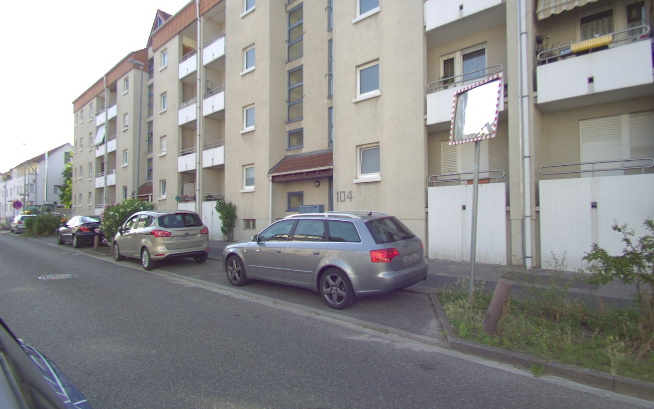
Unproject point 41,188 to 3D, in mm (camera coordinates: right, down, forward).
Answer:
(-46134, -2362, 55873)

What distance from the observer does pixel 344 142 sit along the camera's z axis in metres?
12.1

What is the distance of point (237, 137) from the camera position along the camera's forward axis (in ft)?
53.9

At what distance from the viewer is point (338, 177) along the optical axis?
12.3 meters

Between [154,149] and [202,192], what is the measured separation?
6815 millimetres

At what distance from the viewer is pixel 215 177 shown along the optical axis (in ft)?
63.3

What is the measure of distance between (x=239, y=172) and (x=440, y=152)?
9.38 meters

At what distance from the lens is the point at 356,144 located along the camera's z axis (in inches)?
463

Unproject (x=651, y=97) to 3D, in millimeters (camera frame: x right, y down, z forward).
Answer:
(7586, -2357, 7818)

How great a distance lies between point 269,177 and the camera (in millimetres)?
14648

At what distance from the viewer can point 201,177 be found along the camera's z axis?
1871cm

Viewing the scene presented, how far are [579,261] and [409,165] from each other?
4.81m

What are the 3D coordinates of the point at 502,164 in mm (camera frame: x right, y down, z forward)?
(5233, -1102, 9833)

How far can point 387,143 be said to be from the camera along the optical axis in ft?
35.9

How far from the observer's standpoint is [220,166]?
17431mm

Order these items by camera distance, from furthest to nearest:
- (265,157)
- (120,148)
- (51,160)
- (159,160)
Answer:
1. (51,160)
2. (120,148)
3. (159,160)
4. (265,157)

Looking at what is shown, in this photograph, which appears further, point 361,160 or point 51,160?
point 51,160

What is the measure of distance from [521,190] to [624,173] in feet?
7.76

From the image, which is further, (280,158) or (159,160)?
(159,160)

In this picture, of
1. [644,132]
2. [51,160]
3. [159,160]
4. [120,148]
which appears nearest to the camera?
[644,132]

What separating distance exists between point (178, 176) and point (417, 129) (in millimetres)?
15543

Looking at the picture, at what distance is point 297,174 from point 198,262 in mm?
5175
